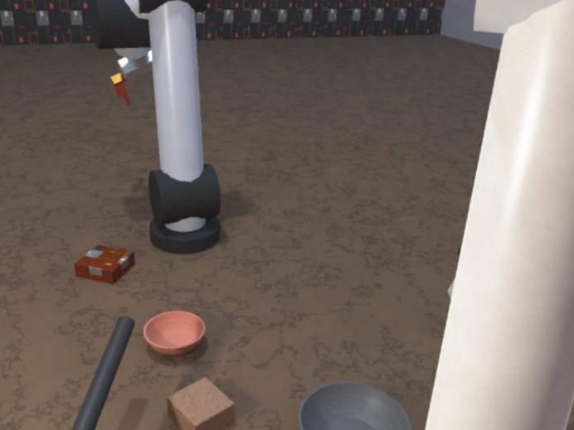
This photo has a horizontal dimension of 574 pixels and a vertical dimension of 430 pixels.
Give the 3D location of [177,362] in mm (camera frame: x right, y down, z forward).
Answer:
(-157, 210, 827)

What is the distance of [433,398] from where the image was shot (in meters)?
0.32

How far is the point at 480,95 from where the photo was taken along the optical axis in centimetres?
236.4

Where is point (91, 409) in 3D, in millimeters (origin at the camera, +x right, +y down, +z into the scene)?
(-204, 204, 605)

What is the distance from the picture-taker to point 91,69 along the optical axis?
2.50 metres

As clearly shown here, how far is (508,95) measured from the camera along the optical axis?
0.836ft

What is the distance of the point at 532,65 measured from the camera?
242 mm

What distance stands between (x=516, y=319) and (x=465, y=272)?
32 mm

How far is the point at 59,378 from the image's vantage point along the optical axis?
786mm

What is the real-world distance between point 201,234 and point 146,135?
728 millimetres

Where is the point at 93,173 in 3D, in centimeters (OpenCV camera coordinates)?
(-48.5, -10.4, 143.9)

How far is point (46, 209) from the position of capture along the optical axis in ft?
4.09

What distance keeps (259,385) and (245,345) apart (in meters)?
0.09

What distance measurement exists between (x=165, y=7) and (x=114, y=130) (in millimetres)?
844

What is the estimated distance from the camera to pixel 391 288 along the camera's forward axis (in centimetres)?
103.1

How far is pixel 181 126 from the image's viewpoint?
1040mm

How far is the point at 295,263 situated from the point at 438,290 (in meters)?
0.26

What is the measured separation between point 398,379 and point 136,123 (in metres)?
1.29
